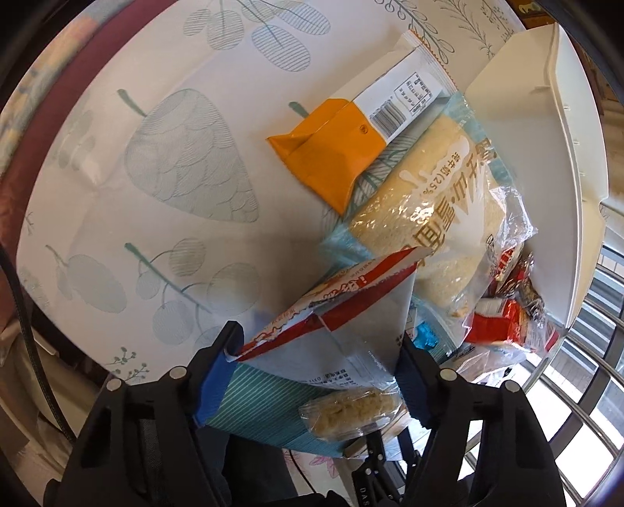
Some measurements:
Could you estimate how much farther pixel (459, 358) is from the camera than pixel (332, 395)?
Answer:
About 0.037 meters.
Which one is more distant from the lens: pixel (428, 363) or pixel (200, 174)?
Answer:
Pixel (200, 174).
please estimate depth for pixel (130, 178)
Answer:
About 0.097 meters.
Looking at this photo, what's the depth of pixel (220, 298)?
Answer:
About 0.134 meters.
